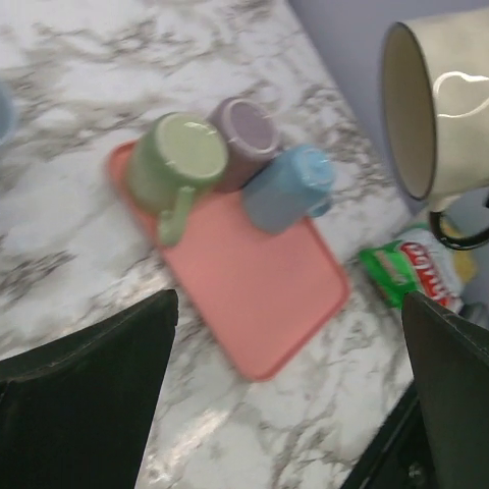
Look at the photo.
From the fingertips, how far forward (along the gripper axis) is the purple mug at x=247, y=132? That'd be 30.3 cm.
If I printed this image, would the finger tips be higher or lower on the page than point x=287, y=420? The finger tips are higher in the image.
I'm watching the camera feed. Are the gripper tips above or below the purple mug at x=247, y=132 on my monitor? In the picture, the gripper tips are below the purple mug at x=247, y=132.
